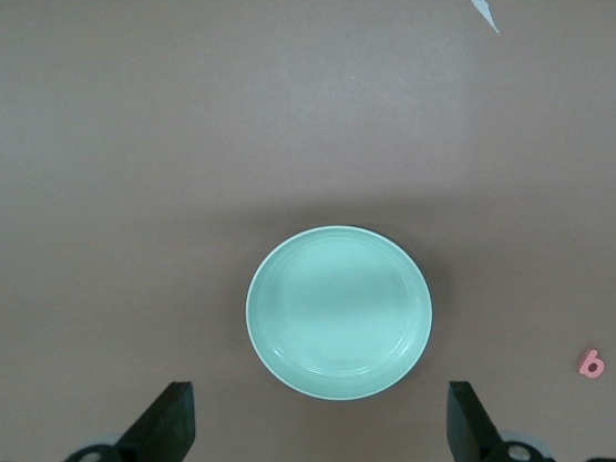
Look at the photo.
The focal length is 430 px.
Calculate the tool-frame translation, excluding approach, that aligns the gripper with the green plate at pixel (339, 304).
Left 0.1cm, down 4.9cm
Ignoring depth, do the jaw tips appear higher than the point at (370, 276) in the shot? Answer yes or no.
No
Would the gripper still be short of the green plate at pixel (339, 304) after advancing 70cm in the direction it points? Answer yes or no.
No
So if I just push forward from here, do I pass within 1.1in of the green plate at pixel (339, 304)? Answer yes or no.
No
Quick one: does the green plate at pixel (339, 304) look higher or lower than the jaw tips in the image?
Higher
